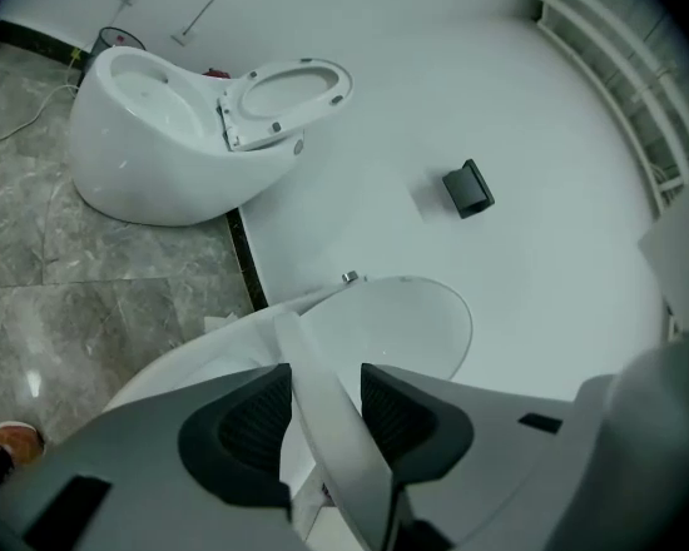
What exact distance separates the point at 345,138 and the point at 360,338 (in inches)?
32.35

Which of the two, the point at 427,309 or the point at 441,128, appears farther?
the point at 441,128

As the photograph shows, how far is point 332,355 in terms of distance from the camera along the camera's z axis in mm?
438

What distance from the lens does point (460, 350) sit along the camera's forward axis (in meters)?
0.437

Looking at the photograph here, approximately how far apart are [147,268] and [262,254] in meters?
0.504

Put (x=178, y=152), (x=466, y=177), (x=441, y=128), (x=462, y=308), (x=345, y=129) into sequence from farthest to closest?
(x=345, y=129), (x=441, y=128), (x=466, y=177), (x=462, y=308), (x=178, y=152)

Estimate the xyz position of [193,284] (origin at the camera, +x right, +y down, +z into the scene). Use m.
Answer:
(-0.585, 0.040, 0.603)

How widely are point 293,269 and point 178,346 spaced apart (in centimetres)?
54.8

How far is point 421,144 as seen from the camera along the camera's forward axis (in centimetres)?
66.9

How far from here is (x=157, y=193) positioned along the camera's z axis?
33.1 cm

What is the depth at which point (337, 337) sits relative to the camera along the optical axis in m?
0.442

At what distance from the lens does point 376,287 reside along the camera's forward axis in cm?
45.0

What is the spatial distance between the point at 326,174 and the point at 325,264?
40.1 cm

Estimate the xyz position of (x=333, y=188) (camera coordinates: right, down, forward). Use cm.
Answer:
(-4.1, -37.5, 76.6)

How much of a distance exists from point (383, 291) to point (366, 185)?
49.5cm

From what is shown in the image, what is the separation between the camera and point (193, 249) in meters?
0.646

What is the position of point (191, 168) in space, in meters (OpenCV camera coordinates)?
(-0.360, -0.258, 0.327)

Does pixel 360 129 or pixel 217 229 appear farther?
pixel 217 229

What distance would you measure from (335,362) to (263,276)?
609 millimetres

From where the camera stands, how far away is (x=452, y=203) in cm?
66.5

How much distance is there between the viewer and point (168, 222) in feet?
1.625

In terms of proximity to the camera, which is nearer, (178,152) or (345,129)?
(178,152)

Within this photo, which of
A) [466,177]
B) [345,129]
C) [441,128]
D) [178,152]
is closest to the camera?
[178,152]
